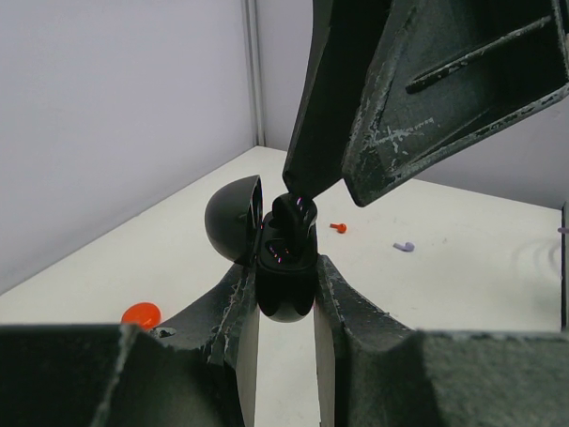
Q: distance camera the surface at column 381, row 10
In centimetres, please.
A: It's 15 cm away.
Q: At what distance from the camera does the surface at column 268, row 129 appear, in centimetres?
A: Roughly 101 cm from the viewpoint.
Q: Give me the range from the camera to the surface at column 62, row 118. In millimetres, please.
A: It's 581 mm away.
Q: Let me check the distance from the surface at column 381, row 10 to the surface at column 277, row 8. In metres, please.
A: My estimate is 0.80 m.
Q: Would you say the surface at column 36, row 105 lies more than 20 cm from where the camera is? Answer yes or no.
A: Yes
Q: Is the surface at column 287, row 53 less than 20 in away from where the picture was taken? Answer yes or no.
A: No
